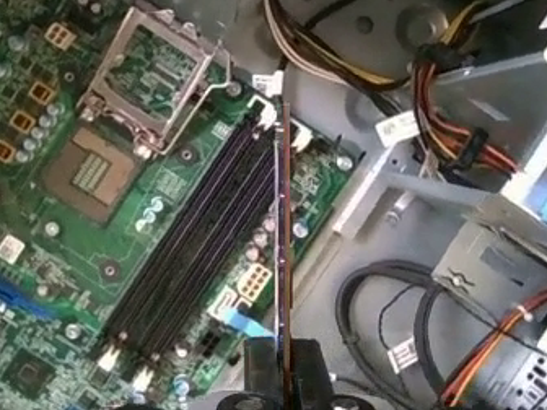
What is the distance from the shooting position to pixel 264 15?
1.080 feet

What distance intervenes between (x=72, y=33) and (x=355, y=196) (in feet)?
0.581

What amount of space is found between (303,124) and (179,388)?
0.514ft

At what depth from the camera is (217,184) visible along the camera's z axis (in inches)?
13.43

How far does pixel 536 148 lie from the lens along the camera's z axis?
207mm

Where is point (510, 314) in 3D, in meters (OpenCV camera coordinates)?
(0.115, 0.053, 0.323)

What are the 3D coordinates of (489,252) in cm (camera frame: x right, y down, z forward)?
(10.5, 2.3, 32.1)

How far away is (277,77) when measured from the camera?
34.2cm

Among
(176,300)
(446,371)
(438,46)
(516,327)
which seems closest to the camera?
(438,46)

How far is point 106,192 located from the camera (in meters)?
0.339

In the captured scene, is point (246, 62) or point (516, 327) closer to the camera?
point (516, 327)

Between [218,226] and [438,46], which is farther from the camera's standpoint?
[218,226]

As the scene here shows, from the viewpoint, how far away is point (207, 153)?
344 mm

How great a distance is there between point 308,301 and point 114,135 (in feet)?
0.472

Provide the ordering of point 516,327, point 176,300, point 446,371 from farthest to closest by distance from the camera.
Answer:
point 446,371 → point 176,300 → point 516,327

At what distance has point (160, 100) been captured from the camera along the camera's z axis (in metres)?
0.338

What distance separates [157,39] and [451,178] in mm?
174

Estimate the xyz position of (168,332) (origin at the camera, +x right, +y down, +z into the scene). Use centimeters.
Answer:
(-5.6, 6.8, 34.7)

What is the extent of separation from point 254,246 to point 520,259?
0.133m

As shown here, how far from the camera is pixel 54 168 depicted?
1.098 ft

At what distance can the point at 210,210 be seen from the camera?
0.342 meters

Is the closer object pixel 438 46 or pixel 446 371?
pixel 438 46

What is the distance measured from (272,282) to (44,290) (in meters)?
0.120
